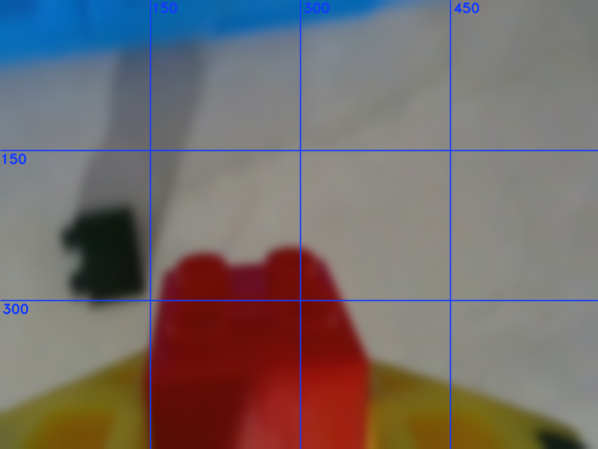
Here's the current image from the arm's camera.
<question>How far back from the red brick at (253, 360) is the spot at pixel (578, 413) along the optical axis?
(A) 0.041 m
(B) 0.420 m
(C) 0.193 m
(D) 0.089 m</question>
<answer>(C) 0.193 m</answer>
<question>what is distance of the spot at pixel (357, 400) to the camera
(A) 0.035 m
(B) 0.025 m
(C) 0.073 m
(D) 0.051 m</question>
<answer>(C) 0.073 m</answer>
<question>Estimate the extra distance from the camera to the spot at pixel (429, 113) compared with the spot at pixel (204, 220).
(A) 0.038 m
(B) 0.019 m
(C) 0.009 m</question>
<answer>(A) 0.038 m</answer>
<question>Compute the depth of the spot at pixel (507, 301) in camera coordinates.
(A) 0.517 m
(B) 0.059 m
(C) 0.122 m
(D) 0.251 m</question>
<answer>(D) 0.251 m</answer>
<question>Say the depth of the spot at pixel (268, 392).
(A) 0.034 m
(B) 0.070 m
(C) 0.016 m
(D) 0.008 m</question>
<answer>(B) 0.070 m</answer>
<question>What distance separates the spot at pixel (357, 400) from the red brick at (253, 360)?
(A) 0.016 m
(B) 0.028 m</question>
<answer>(A) 0.016 m</answer>
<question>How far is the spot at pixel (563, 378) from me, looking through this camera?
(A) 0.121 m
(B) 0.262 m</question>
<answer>(B) 0.262 m</answer>
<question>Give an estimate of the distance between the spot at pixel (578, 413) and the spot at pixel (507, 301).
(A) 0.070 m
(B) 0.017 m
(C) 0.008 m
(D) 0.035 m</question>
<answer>(A) 0.070 m</answer>
